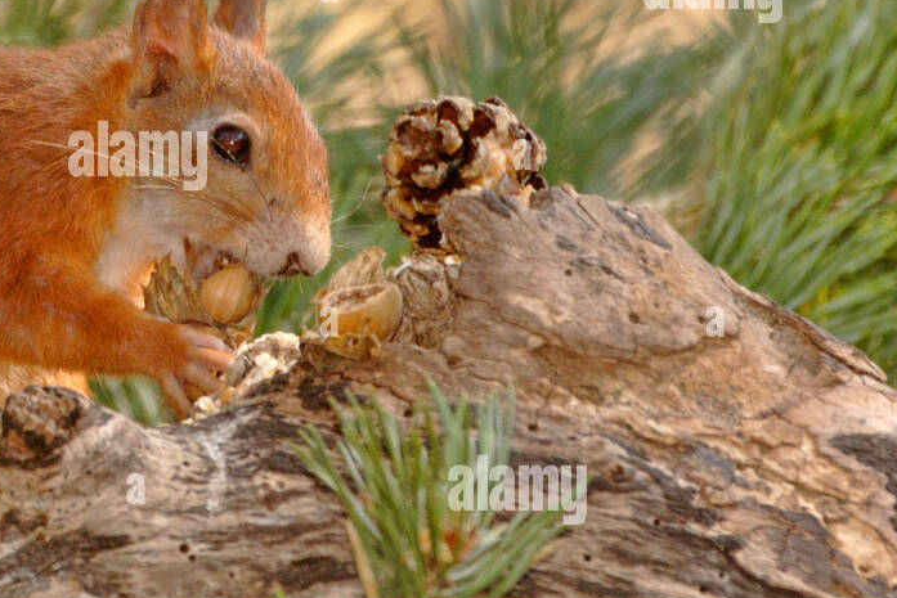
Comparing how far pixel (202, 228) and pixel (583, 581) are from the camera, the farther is pixel (202, 228).
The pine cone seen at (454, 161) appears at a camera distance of 25.2 inches.
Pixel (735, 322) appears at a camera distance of 24.1 inches.
